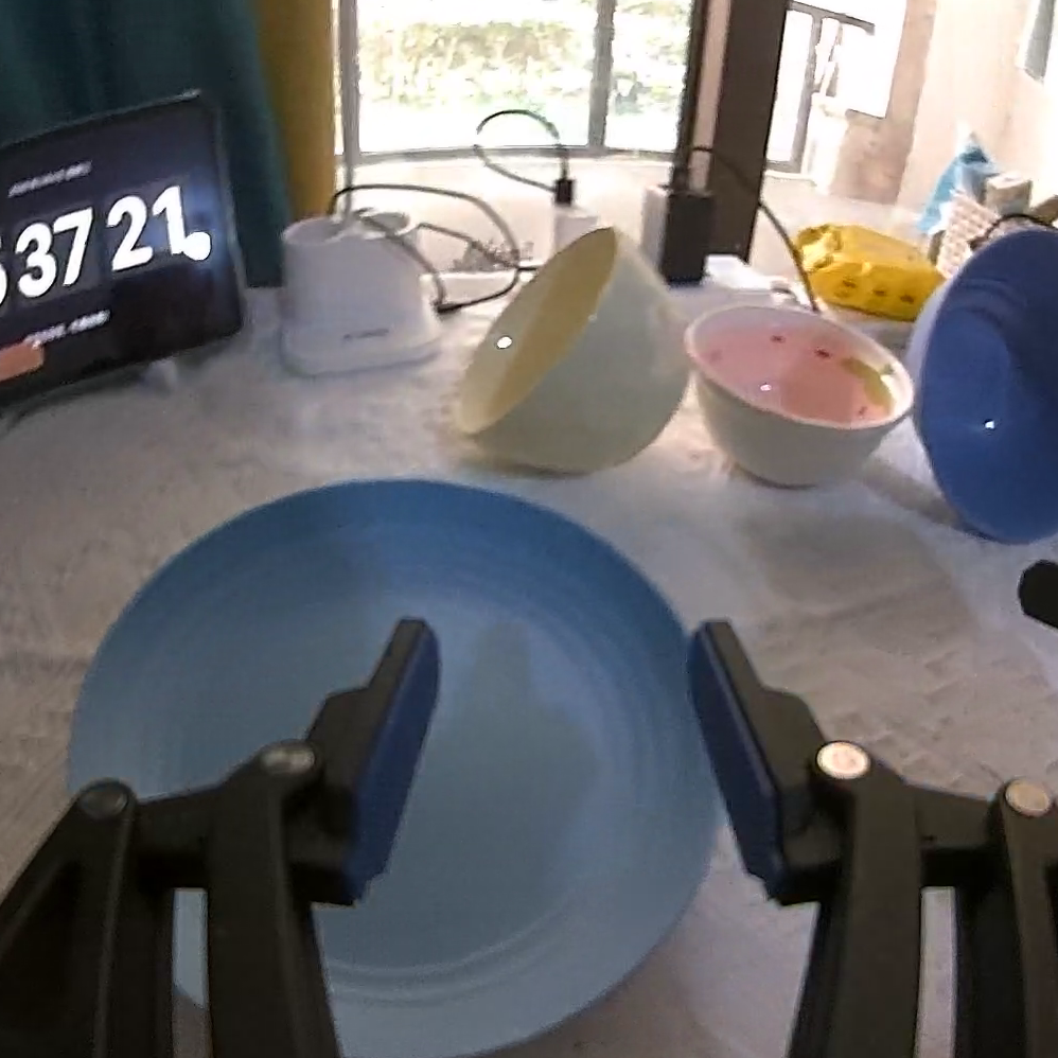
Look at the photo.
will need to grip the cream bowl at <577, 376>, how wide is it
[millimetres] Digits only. 104
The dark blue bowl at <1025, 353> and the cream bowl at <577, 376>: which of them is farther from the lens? dark blue bowl
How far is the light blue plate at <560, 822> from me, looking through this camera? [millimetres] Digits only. 177
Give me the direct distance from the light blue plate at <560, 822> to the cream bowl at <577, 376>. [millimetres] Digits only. 160
